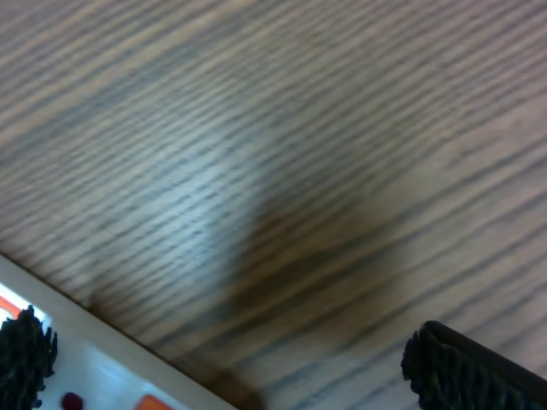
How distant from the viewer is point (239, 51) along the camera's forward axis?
0.126 m

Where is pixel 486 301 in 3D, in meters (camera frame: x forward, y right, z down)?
(0.127, 0.069, 0.031)

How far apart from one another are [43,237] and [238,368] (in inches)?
3.11

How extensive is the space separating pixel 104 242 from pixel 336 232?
3.07 inches

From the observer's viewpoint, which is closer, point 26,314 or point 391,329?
point 26,314

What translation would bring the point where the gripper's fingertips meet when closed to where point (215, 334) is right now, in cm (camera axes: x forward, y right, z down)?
(2.6, -1.0, 0.8)

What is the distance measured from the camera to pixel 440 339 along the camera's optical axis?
8.9 centimetres

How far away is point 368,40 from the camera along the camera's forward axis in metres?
0.129

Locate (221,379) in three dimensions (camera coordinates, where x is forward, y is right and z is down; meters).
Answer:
(0.120, -0.017, 0.057)

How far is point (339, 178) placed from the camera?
126mm

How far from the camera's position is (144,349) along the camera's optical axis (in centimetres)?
11.7

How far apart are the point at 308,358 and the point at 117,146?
0.095 metres

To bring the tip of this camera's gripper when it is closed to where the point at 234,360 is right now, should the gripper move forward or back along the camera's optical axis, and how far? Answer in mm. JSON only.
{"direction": "forward", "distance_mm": 26}

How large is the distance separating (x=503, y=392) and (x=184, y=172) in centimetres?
9.9

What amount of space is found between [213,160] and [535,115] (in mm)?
109

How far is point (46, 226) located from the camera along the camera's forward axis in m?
0.119

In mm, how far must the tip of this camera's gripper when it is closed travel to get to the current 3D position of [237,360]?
31

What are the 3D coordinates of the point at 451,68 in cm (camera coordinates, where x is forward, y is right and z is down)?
(13.0, 6.0, -4.6)

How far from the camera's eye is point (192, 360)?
12.0 centimetres

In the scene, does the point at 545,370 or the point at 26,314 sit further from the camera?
the point at 545,370

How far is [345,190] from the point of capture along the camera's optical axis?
0.126m

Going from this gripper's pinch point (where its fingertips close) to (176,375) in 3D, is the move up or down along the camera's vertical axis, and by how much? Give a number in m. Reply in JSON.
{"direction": "down", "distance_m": 0.019}

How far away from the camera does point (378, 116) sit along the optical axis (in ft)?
0.420

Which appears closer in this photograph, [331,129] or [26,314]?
[26,314]
